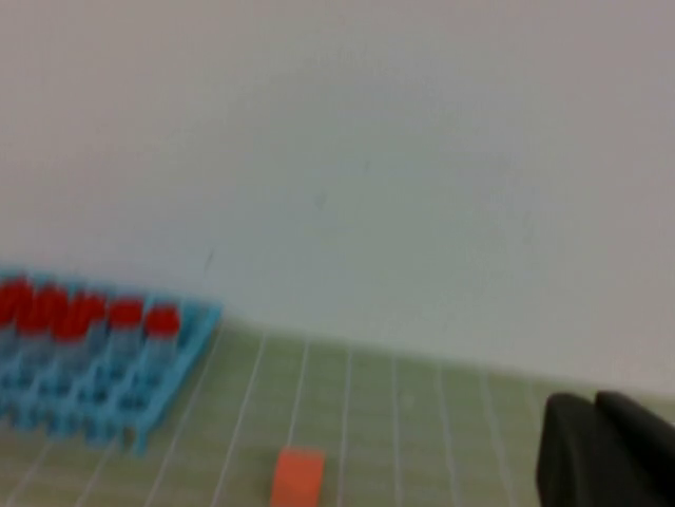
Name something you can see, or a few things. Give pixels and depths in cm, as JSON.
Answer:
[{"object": "rack", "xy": [105, 370], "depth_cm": 60.1}]

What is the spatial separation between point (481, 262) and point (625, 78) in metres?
0.221

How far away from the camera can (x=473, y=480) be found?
58.0cm

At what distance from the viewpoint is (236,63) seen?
0.621 meters

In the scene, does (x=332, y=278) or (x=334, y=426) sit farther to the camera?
(x=332, y=278)

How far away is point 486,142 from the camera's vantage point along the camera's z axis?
62.8 cm

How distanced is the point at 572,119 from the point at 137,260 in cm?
47.7

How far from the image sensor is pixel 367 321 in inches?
28.39

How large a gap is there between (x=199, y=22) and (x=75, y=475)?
1.379ft

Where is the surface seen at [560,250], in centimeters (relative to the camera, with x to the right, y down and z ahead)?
(24.0, -1.0, 66.6)

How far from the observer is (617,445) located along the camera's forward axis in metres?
0.092

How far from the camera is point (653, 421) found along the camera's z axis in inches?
3.94

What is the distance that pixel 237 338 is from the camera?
2.427 ft

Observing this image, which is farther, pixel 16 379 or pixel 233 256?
pixel 233 256

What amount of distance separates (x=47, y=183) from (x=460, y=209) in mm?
438

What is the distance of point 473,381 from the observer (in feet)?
2.378

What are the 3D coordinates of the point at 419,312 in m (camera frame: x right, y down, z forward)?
(0.100, 0.057, 0.710)

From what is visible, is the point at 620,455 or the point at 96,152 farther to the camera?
the point at 96,152
